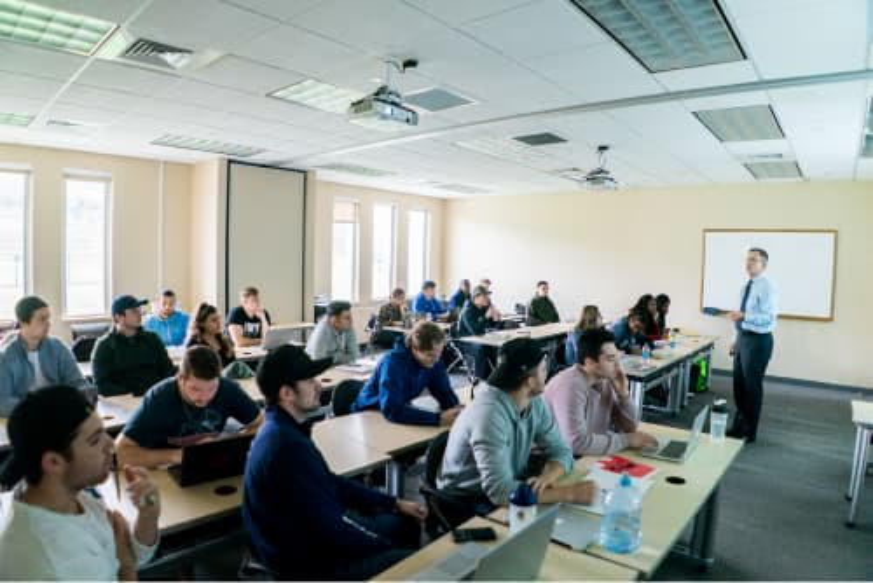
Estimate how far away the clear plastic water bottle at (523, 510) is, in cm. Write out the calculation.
Edge pixels: (521, 482), (521, 529)
True size ≈ 15.7 cm
Size in the image = 529 - 482 = 47 px
Focal length ≈ 550 px
Depth = focal length × true size / size in the image = 550 × 15.7 / 47 = 183.7 cm
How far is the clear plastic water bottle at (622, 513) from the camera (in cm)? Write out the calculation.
Edge pixels: (627, 474), (617, 553)
True size ≈ 26.4 cm
Size in the image = √((627 - 617)² + (553 - 474)²) = 80 px
Depth = focal length × true size / size in the image = 550 × 26.4 / 80 = 181.5 cm
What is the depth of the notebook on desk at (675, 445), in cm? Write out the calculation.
Edge pixels: (641, 454), (709, 411)
True size ≈ 39.7 cm
Size in the image = √((709 - 641)² + (454 - 411)²) = 80 px
Depth = focal length × true size / size in the image = 550 × 39.7 / 80 = 272.9 cm
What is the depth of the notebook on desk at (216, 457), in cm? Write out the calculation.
Edge pixels: (169, 470), (247, 453)
True size ≈ 33.8 cm
Size in the image = √((247 - 169)² + (470 - 453)²) = 80 px
Depth = focal length × true size / size in the image = 550 × 33.8 / 80 = 232.4 cm
